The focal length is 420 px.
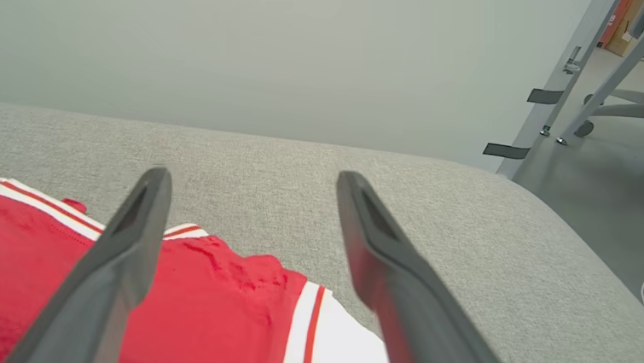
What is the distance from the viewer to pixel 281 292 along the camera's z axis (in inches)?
9.21

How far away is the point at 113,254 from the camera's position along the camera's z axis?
0.244 ft

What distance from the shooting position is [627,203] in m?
1.44

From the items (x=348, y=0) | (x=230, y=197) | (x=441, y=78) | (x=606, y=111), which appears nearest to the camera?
(x=230, y=197)

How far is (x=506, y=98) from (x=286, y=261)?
1.618ft

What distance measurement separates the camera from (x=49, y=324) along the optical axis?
0.06 m

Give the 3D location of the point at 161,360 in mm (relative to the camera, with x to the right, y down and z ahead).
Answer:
(-66, 75, 170)

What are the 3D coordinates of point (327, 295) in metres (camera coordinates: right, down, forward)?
(0.002, 0.063, 0.245)

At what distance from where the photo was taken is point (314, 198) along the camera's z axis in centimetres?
33.2

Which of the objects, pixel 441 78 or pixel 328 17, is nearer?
pixel 328 17

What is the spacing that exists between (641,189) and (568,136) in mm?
269

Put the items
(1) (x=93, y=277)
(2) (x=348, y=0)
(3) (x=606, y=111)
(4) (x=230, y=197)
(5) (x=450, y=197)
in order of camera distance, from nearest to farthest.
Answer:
(1) (x=93, y=277), (4) (x=230, y=197), (5) (x=450, y=197), (2) (x=348, y=0), (3) (x=606, y=111)

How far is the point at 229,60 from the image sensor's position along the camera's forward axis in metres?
0.55

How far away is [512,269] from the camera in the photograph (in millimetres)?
332

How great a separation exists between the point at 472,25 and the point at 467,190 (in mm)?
261

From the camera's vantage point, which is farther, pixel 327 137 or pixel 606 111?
pixel 606 111

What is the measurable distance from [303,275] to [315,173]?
5.20 inches

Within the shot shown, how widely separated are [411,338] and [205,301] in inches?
6.22

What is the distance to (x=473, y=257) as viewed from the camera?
1.075 ft

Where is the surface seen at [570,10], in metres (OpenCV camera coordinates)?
(0.309, -0.216, 0.568)

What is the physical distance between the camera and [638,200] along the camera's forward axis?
58.25 inches

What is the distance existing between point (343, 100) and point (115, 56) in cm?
32.8

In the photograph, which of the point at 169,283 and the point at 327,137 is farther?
the point at 327,137
